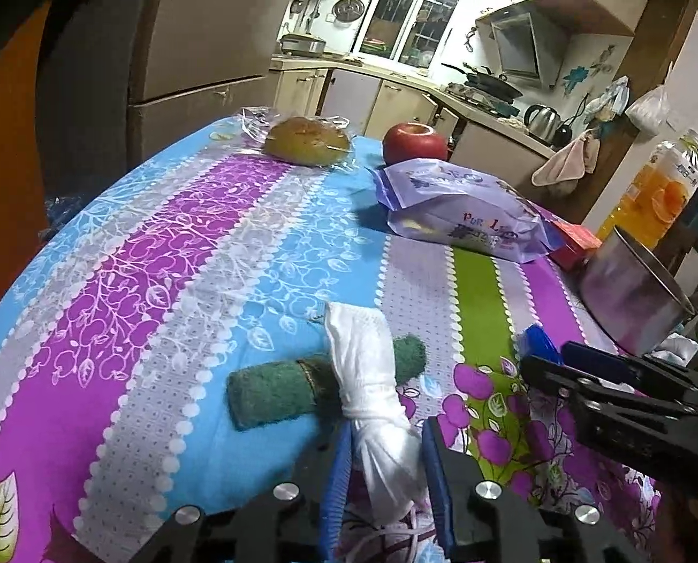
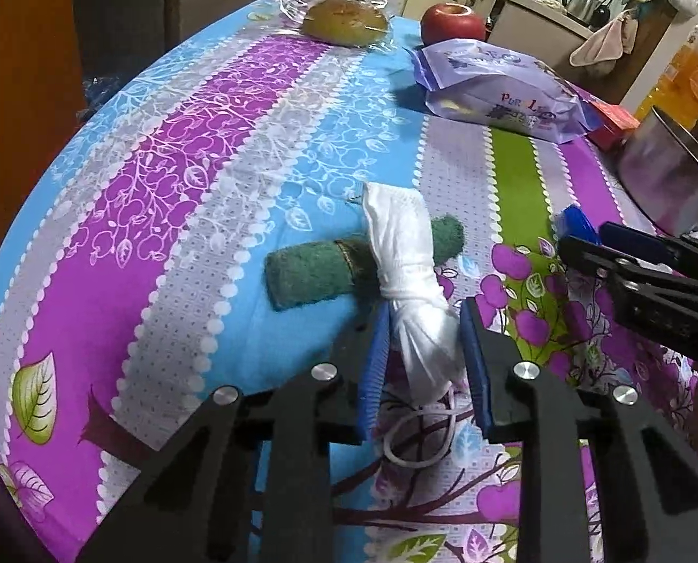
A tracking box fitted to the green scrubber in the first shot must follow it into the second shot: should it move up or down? up
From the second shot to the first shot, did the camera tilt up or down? up
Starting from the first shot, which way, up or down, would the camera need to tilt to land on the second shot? down
